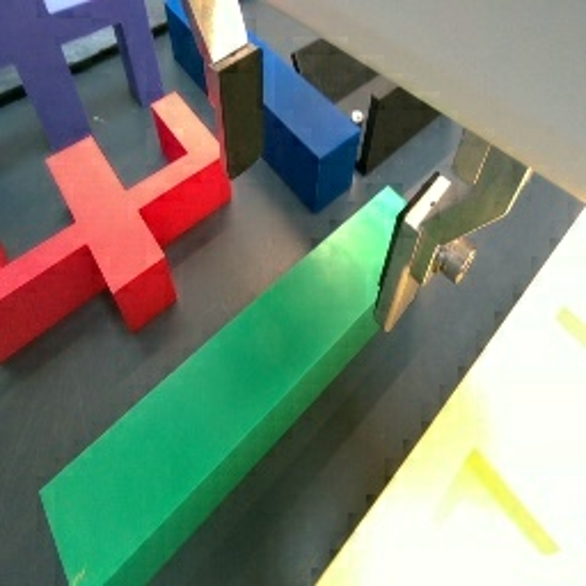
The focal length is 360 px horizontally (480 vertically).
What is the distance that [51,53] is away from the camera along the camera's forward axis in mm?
240

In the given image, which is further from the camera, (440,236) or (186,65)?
(186,65)

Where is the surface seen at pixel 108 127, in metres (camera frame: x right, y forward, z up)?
(-0.143, 0.286, 0.102)

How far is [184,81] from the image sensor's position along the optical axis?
31.6 centimetres

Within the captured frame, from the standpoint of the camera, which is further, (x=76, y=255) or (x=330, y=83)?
(x=330, y=83)

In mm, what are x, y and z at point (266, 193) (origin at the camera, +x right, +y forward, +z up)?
(-14, 258, 55)

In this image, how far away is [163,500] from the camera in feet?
0.43

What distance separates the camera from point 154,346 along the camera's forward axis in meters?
0.20

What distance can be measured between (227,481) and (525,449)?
11.7cm

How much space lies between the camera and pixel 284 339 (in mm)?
163

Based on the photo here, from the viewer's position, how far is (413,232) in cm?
11.0

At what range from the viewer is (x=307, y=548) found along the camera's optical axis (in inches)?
6.24

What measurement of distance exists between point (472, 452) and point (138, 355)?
16.6 cm

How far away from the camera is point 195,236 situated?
23.7 centimetres

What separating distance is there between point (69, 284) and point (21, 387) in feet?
0.15

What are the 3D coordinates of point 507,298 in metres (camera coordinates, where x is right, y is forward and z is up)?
(0.138, 0.222, -0.001)

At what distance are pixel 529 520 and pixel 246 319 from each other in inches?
4.75

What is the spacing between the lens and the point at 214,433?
0.14 metres

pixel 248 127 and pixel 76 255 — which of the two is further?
pixel 76 255

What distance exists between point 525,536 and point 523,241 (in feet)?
0.58

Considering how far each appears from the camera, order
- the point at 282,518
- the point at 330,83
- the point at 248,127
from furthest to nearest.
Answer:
1. the point at 330,83
2. the point at 282,518
3. the point at 248,127

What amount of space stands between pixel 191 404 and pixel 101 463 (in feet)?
0.12

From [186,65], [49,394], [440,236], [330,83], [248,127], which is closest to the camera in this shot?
[440,236]
